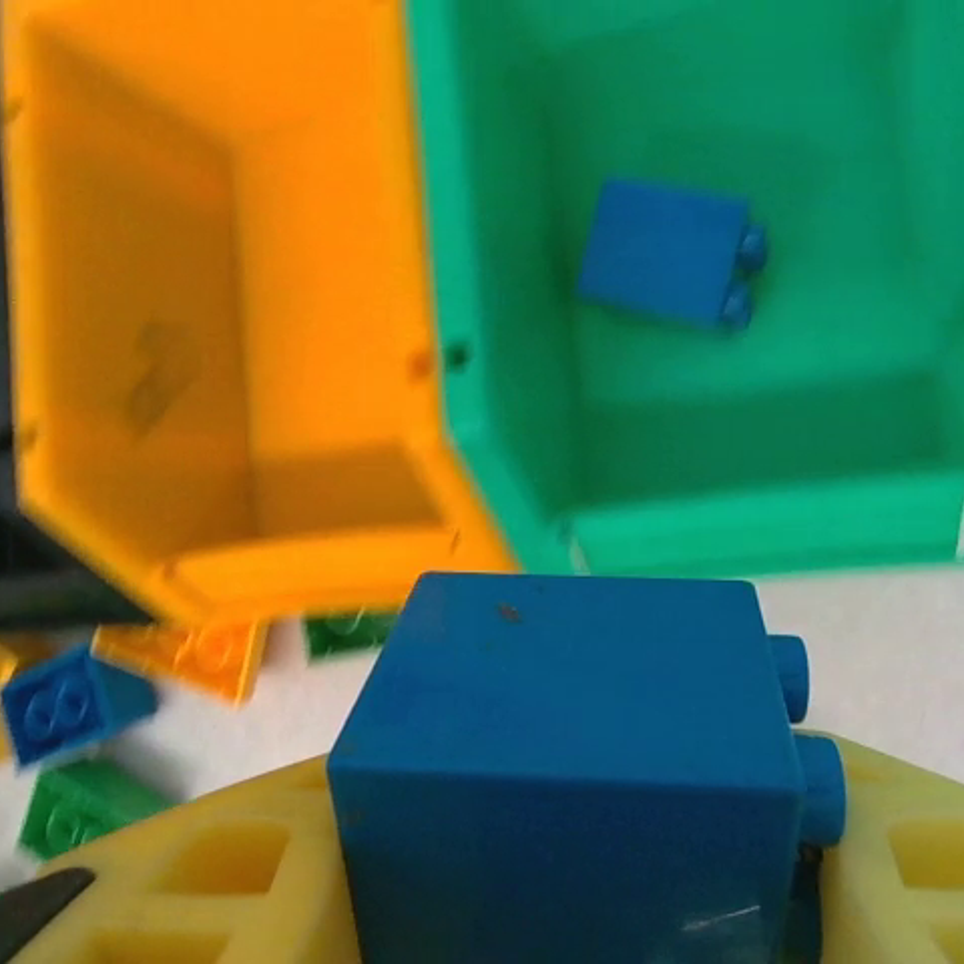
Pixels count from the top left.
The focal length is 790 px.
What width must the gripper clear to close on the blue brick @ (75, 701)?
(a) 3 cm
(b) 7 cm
a
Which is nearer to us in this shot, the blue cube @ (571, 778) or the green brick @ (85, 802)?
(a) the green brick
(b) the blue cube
b
